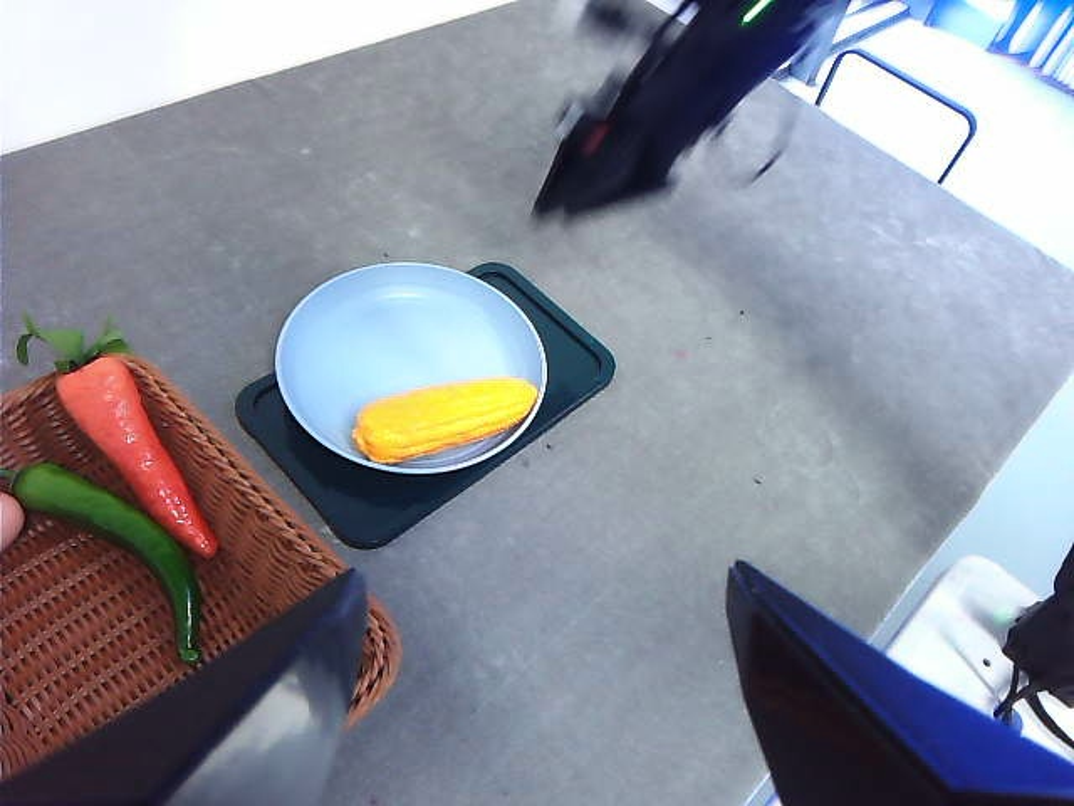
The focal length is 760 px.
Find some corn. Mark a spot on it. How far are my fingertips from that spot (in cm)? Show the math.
Where the fingertips would meet: at (555, 587), depth ≈ 12.3 cm
Corn: at (445, 418), depth ≈ 54.4 cm
Forward = object depth - fingertip depth = 54.4 - 12.3 = 42.1 cm
Right of the fingertips ≈ -7.5 cm
Down from the fingertips ≈ -1.9 cm
Distance = √(forward² + right² + down²) = √(42.1² + (-7.5)² + (-1.9)²) = 42.8 cm
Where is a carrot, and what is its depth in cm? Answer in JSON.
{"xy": [136, 444], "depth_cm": 46.9}
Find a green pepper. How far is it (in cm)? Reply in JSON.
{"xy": [118, 529], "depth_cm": 45.3}
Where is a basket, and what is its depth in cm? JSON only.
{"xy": [51, 623], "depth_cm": 44.3}
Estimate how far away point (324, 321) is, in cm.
61.9
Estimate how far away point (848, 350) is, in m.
0.716
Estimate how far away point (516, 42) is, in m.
0.960
